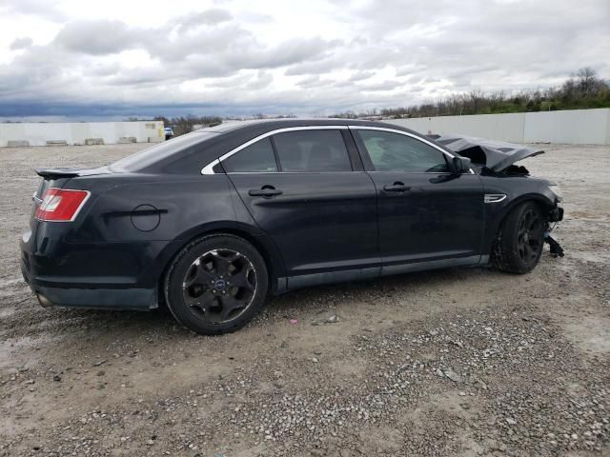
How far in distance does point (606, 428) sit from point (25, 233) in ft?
13.0

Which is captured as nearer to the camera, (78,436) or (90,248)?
(78,436)

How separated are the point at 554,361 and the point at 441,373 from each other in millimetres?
789

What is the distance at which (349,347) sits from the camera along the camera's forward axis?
11.8 feet

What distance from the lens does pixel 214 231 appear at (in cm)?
371

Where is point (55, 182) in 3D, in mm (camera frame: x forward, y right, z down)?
(3518, -1727, -320)

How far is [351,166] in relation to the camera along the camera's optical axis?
4.28m

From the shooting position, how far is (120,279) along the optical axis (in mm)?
3486

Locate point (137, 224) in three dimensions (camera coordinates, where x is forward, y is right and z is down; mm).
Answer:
(3475, -1145, -29)

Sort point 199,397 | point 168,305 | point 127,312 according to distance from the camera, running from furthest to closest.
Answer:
point 127,312 → point 168,305 → point 199,397

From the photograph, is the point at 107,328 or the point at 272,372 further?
the point at 107,328

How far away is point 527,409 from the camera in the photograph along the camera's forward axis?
2.82 m

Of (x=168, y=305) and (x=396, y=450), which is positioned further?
(x=168, y=305)

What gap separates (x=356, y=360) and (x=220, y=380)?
91 centimetres

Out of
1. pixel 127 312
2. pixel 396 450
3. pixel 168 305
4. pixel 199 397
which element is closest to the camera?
pixel 396 450

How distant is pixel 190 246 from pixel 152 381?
0.95 metres

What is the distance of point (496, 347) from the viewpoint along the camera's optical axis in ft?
11.7

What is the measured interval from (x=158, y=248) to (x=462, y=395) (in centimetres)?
217

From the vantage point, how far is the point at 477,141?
18.8 feet

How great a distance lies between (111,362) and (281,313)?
4.56 feet

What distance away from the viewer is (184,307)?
143 inches

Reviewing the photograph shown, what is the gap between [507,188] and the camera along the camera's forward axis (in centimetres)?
491

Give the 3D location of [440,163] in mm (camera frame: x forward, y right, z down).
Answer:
(4684, 1253, -602)
